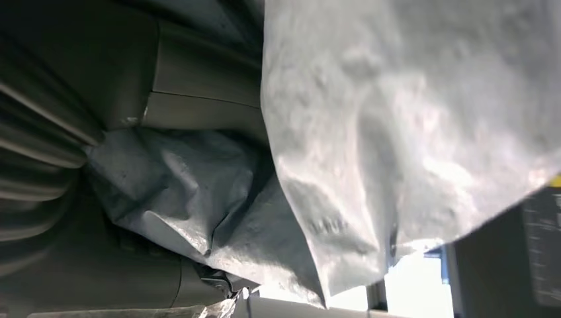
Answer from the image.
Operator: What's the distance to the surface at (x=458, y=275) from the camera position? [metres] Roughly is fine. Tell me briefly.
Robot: 0.25 m, roughly.
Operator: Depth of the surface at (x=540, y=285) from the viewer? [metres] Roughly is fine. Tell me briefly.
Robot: Somewhere near 0.23 m.
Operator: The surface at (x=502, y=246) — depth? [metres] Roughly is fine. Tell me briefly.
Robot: Around 0.24 m.
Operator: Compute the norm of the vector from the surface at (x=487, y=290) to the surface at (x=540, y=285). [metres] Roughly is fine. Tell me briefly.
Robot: Roughly 0.04 m.
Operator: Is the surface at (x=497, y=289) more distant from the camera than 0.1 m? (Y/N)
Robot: Y
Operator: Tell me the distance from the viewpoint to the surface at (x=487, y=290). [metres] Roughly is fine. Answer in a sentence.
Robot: The camera is 0.24 m from the surface at (x=487, y=290).
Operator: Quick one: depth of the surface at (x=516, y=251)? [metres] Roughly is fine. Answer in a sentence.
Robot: The camera is 0.23 m from the surface at (x=516, y=251).
